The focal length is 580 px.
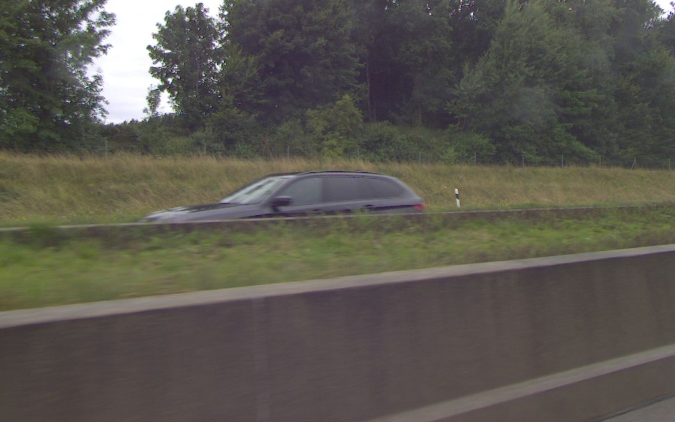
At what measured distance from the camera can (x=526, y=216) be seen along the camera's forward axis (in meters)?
6.91

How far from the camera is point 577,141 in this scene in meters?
60.2

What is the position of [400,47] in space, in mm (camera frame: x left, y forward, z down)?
(-6496, 59496, -16226)

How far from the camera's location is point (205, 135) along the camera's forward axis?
40.4m

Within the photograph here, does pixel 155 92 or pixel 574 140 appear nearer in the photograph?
pixel 155 92

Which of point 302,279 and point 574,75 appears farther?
point 574,75

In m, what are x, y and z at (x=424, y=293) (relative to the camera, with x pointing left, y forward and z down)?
(-0.44, 3.08, 0.40)

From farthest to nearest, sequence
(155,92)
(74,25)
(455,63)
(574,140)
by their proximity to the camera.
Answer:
(455,63), (574,140), (155,92), (74,25)

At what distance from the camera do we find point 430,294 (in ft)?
10.1

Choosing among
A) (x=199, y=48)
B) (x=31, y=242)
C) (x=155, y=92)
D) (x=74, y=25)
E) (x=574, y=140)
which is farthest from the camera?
(x=574, y=140)

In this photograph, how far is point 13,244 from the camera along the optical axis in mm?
4075

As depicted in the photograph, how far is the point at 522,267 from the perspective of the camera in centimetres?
351

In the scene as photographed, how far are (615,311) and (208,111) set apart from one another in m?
44.0

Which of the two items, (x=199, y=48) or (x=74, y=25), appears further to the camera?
(x=199, y=48)

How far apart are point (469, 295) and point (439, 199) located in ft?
12.2

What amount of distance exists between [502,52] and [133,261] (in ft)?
193

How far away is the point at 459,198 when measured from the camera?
6.87m

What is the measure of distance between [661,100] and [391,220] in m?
75.3

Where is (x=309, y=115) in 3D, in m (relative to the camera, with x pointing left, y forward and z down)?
(2.36, 47.86, -7.67)

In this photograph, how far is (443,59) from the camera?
195 feet

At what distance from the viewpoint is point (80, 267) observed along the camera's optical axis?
372cm

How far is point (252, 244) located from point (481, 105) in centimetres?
5508

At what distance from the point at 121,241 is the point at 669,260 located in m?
4.13
